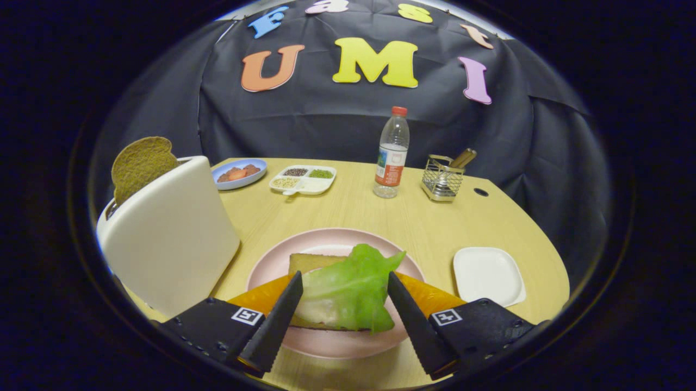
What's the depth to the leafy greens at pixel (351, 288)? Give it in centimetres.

13.1 cm

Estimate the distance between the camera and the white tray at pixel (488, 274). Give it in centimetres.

19.3 cm

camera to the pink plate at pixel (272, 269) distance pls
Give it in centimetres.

19.0 cm

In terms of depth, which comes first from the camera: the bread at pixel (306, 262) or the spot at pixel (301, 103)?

the bread at pixel (306, 262)

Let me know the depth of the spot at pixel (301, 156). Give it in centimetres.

72.9 cm

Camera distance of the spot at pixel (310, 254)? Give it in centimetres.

21.5 cm

